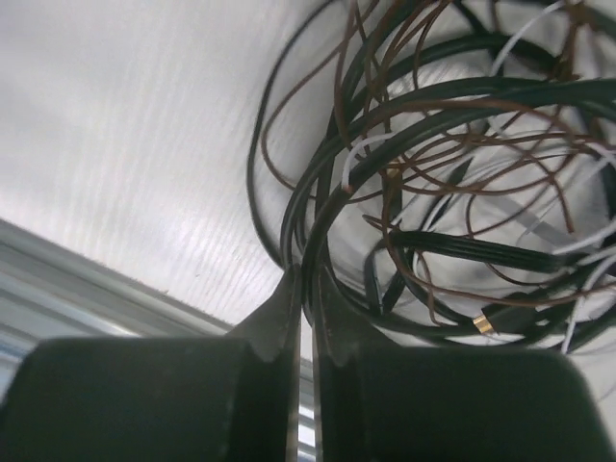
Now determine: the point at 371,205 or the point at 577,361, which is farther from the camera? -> point at 577,361
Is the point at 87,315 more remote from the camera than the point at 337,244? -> yes
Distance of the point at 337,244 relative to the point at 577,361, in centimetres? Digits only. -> 17.4
